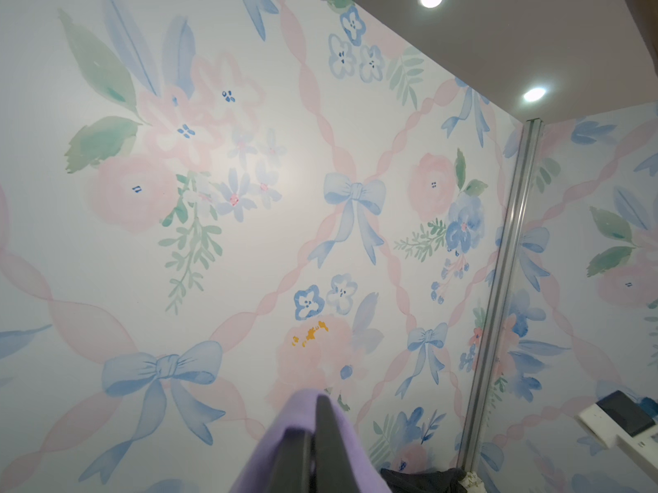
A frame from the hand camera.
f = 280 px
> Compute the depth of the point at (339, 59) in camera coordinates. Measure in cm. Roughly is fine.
47 cm
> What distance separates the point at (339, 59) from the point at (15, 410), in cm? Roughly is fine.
61 cm
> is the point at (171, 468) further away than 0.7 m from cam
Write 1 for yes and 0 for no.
0
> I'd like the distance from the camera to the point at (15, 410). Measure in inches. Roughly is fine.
11 in
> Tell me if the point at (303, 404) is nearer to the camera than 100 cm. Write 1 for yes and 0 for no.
1
